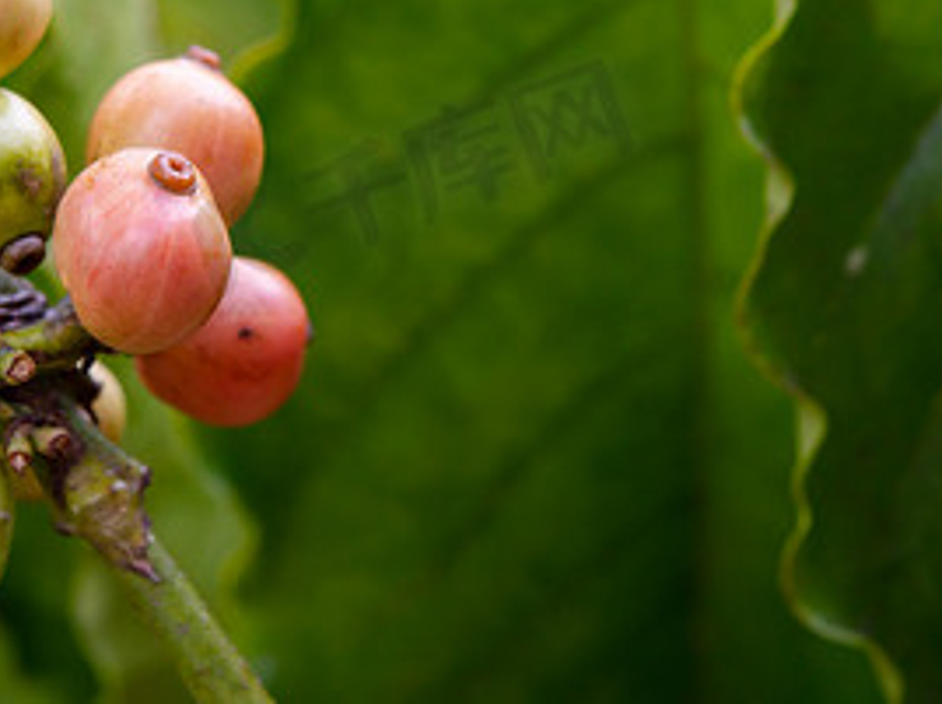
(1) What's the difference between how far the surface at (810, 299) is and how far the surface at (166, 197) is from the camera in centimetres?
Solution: 7.1 cm
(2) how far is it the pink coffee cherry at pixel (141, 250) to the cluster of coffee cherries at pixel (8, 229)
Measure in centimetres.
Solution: 1.4 cm
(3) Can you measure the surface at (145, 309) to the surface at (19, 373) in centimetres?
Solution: 1.0 cm
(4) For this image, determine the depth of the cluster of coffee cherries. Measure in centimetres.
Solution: 20.3 cm
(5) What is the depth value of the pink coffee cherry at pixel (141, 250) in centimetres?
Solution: 19.5 cm
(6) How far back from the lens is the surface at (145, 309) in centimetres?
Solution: 19.7 cm
